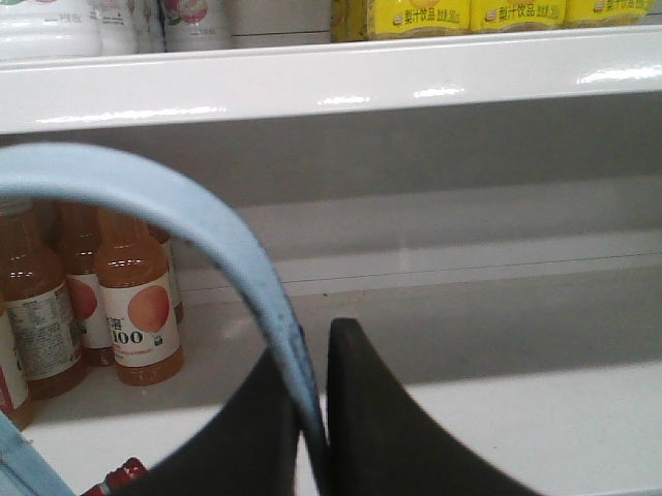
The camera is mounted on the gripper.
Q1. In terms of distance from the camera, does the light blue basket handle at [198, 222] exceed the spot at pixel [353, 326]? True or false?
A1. False

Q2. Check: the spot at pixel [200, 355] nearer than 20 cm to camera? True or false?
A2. False

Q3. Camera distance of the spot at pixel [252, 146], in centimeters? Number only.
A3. 59.0

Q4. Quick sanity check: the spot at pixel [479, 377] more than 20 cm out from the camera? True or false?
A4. True

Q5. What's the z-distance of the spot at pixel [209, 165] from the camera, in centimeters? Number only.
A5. 59.7

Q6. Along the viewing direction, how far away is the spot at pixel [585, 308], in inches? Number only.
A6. 23.2

